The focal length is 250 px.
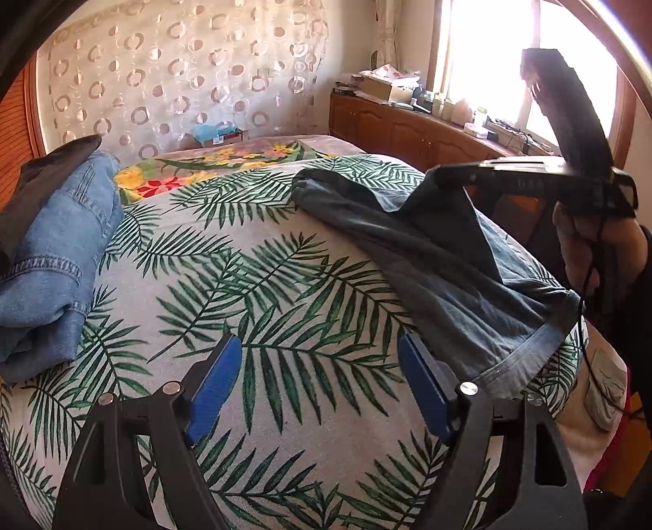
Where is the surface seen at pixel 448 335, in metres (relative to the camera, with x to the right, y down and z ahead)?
(0.088, 0.042, 0.154)

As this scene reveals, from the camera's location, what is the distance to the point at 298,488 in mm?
96

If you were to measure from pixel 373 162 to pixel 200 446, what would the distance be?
1.471 feet

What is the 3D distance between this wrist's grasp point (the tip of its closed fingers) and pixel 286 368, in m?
0.035

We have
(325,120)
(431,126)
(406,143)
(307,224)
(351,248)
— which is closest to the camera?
(351,248)

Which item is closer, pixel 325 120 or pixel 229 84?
pixel 229 84

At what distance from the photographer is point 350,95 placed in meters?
1.594

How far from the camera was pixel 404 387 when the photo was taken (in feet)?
0.461

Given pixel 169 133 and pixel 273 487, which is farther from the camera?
pixel 169 133

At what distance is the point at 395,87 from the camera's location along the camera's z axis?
50.45 inches

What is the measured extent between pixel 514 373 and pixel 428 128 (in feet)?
4.771

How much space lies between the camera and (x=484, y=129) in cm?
99.7

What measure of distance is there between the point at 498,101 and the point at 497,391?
5.874 ft

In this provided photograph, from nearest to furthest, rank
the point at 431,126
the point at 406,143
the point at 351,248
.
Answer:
the point at 351,248 → the point at 431,126 → the point at 406,143

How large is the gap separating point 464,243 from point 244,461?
233 millimetres

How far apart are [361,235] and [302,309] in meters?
0.095

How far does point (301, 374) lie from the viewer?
0.145m

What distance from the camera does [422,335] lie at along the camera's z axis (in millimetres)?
166

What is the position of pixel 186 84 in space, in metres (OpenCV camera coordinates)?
(-0.934, -1.342, 1.203)

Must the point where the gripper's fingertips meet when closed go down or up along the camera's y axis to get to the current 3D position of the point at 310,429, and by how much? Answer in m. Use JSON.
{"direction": "down", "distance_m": 0.051}

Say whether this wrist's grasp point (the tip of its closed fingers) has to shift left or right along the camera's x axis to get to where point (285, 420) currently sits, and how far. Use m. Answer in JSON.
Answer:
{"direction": "left", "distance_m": 0.019}

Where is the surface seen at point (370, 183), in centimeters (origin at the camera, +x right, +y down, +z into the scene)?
(7.2, -12.9, 33.5)

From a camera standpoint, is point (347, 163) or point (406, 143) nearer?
point (347, 163)

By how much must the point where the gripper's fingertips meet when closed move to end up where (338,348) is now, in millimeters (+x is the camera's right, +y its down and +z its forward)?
(12, 13, 29)

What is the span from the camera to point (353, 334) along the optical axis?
168mm

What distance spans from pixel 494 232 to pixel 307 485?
33.4cm

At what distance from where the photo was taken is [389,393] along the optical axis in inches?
5.45
